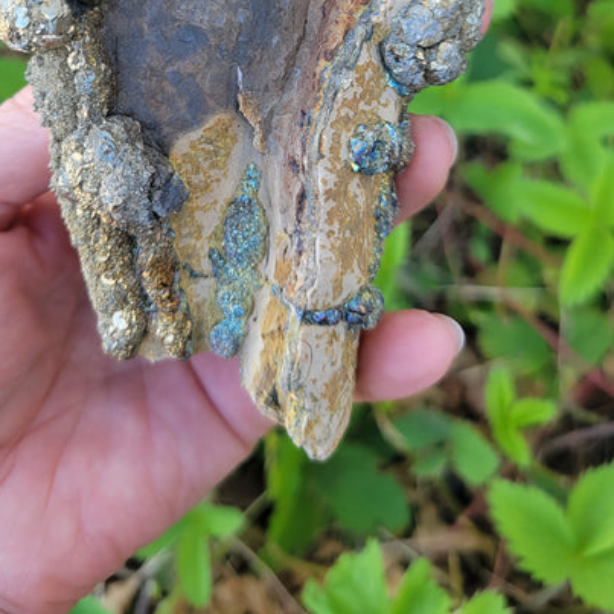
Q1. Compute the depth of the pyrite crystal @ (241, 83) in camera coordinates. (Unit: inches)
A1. 10.9

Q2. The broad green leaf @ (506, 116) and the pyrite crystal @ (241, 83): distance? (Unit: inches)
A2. 2.8

